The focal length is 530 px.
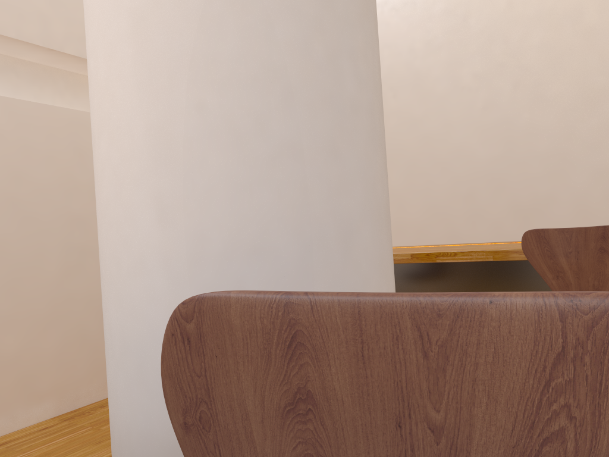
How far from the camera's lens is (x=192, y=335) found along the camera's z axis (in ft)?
1.40

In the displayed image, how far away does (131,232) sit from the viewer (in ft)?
2.06

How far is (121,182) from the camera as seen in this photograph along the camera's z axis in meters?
0.64

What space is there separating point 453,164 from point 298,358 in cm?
471

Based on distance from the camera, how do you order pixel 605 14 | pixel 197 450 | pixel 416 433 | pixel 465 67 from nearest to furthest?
1. pixel 416 433
2. pixel 197 450
3. pixel 605 14
4. pixel 465 67

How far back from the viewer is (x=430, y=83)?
16.1 ft

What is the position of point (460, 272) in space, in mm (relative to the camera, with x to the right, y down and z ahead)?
(895, 255, 3035)

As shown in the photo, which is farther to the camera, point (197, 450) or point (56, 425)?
point (56, 425)

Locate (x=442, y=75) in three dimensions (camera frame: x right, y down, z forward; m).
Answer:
(1.27, -1.41, 4.87)

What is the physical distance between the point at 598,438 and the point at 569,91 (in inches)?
185

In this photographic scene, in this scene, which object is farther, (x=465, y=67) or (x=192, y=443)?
(x=465, y=67)

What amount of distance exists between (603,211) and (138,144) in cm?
444

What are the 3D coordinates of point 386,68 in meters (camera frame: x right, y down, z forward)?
(0.80, -1.56, 5.14)

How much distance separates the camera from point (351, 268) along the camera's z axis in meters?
0.64

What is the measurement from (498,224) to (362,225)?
431 centimetres

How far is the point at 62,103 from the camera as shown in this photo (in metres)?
2.68

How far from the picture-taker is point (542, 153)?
14.6 feet

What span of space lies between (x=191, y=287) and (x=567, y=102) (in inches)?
178

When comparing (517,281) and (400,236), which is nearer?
(517,281)

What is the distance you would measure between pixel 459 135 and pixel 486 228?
875 mm

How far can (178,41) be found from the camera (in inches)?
23.5

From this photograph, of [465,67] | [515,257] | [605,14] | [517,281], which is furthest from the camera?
[465,67]

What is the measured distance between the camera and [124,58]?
24.6 inches
